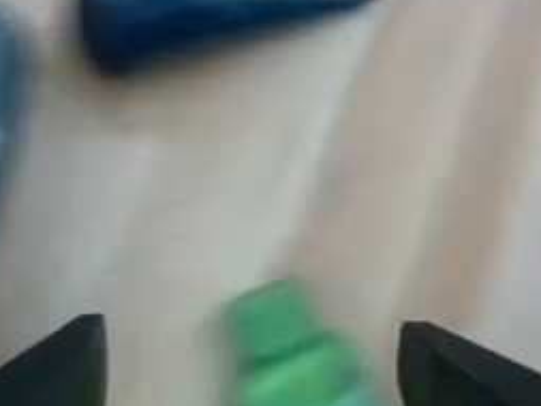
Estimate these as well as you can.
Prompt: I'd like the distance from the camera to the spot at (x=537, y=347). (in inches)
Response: 9.3 in

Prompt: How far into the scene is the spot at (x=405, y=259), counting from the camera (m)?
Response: 0.221 m

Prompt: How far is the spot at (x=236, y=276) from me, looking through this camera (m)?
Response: 0.195 m

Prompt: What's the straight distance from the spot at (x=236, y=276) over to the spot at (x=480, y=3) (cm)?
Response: 14.0 cm

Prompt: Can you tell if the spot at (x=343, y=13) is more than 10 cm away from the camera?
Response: Yes

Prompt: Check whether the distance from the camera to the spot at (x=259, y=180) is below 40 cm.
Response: Yes

